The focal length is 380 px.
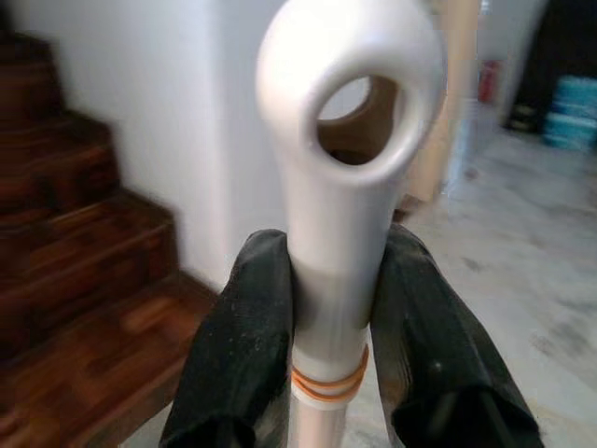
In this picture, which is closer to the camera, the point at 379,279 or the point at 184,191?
the point at 379,279

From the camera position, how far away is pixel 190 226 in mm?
876

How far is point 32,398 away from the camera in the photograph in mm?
767

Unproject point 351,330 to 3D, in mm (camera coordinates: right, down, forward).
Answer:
(12, 25, 88)

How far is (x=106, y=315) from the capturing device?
0.903 m

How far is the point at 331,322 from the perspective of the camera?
0.281 ft

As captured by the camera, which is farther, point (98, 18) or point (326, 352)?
point (98, 18)

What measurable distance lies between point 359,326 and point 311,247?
1.04 inches

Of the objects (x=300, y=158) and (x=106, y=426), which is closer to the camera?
(x=300, y=158)

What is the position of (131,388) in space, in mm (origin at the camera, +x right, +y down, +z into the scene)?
(-352, 340, 784)

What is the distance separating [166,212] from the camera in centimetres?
94.2

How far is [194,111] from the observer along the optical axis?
0.759 meters

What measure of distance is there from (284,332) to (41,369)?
962 mm

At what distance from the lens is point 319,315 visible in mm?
85

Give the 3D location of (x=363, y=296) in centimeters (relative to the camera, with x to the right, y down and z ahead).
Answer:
(1.3, 1.6, 8.2)

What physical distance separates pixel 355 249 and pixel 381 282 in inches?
0.51

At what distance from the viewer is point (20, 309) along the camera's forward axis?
0.772 m

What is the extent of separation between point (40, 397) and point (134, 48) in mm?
738

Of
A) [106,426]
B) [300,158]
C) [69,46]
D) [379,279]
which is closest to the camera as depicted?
[300,158]

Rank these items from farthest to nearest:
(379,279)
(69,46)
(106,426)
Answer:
(69,46) → (106,426) → (379,279)

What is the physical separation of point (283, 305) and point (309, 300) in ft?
0.058

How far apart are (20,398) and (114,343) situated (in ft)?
0.615

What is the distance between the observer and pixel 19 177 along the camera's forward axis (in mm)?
861
